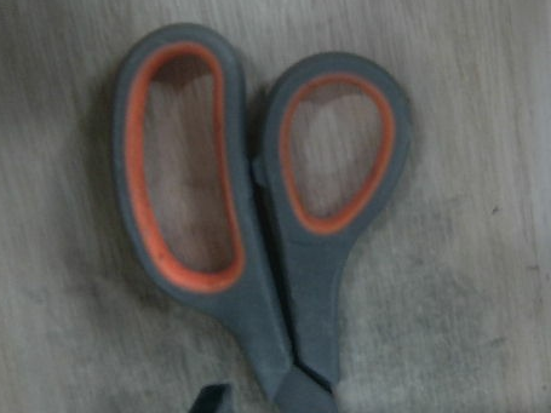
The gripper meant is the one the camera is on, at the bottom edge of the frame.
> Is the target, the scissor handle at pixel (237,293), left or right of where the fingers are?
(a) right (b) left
(b) left
